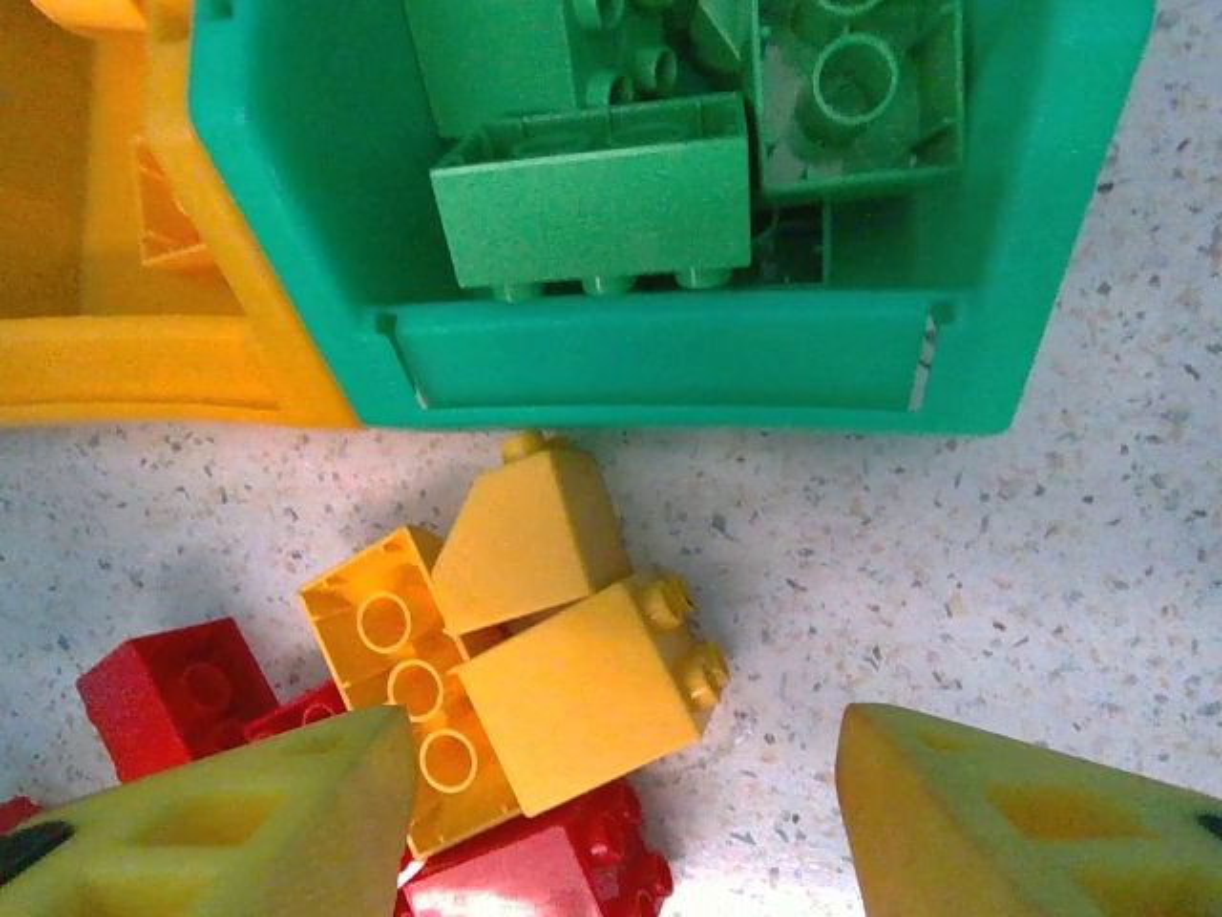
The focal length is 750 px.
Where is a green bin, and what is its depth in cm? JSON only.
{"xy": [650, 363], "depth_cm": 12.9}
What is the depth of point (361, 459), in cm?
18.8
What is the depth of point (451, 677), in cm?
15.7
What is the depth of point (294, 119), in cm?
11.2
